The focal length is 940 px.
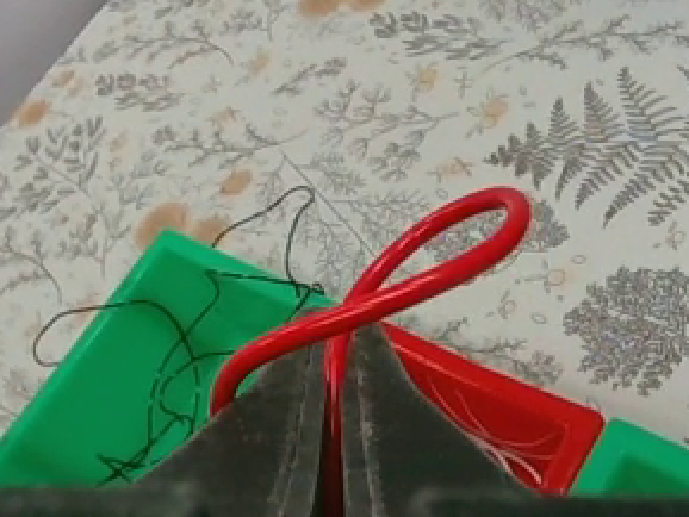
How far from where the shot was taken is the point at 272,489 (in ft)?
0.259

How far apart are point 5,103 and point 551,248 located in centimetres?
53.6

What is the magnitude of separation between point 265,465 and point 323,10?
59.0cm

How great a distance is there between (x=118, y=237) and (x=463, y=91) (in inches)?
9.37

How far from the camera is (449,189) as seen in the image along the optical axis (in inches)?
19.63

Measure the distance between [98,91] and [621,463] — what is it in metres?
0.538

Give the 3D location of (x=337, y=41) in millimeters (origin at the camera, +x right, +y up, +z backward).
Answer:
(-5, 144, -617)

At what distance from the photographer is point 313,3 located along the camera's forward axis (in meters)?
0.653

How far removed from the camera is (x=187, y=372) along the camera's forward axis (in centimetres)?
47.5

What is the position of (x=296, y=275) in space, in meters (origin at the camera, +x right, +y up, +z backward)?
(-0.026, -0.009, -0.513)

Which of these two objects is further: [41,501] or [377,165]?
[377,165]

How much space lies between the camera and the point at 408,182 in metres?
0.515

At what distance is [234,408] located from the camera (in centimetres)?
10.2

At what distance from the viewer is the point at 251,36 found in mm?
663

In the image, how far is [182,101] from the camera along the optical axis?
65.6cm

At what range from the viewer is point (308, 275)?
0.508 metres

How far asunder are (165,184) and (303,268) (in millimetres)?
145

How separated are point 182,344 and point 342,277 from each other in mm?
90

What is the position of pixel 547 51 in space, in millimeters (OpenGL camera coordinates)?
(114, 118, -525)
